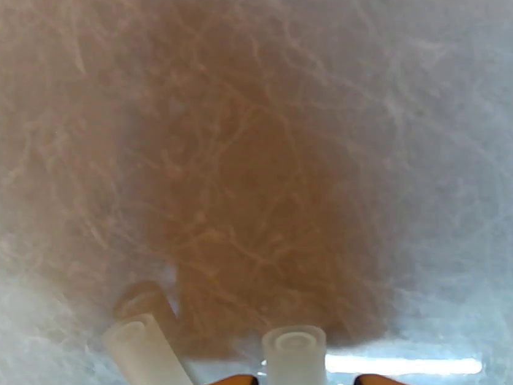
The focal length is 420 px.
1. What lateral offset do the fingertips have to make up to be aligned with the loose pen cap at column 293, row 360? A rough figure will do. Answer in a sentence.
The TCP must translate sideways to align with the loose pen cap at column 293, row 360, by 5 millimetres right.
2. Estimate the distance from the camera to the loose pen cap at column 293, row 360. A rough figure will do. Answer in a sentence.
Seen from the camera, the loose pen cap at column 293, row 360 lies at a depth of 97 millimetres.
